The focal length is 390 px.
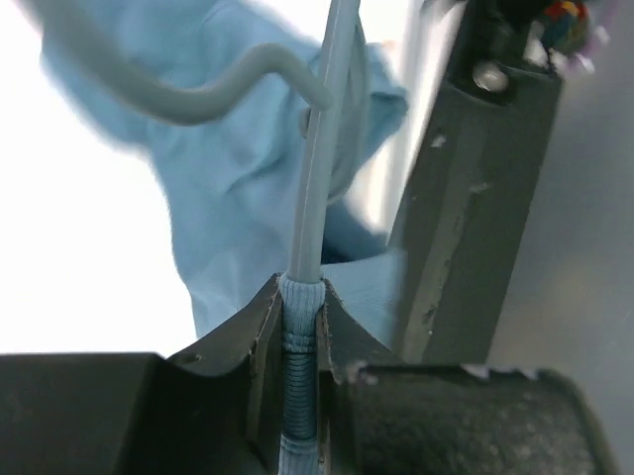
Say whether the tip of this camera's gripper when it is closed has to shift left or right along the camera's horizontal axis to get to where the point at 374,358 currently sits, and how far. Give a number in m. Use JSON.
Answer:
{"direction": "right", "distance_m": 0.017}

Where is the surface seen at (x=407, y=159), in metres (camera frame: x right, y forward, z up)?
(0.086, 0.363, 0.077)

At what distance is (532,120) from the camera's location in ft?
1.279

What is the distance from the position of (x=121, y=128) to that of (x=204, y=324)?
166mm

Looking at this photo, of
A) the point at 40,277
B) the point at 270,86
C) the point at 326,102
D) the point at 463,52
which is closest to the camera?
the point at 326,102

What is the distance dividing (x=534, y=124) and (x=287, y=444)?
0.403 meters

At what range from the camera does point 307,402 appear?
4.39 inches

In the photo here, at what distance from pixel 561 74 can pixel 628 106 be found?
92mm

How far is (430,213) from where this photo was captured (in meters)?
0.370

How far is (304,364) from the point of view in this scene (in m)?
0.110

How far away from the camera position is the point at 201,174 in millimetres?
277

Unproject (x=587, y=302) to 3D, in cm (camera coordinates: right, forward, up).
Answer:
(29.4, 41.4, -6.5)

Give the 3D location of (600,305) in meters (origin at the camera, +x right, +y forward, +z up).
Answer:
(0.311, 0.418, -0.069)

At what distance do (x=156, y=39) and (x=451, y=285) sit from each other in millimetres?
327

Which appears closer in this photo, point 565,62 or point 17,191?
point 17,191

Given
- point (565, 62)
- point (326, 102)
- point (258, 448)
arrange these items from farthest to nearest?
point (565, 62)
point (326, 102)
point (258, 448)

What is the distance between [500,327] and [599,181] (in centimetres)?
19.2

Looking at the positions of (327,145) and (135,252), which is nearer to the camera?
(327,145)

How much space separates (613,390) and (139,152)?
54.1 centimetres

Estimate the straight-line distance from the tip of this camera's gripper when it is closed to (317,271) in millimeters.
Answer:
35

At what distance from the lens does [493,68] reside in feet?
1.218

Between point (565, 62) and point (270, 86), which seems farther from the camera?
point (565, 62)

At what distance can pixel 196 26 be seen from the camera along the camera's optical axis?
0.955 feet

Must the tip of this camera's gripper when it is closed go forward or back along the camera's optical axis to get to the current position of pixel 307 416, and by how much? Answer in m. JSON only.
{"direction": "back", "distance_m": 0.038}

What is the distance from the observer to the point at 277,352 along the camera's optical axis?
10.5 cm

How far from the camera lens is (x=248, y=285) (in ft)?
0.929

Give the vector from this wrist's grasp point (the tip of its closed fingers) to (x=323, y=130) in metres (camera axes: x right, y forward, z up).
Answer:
(0.007, -0.038, 0.049)
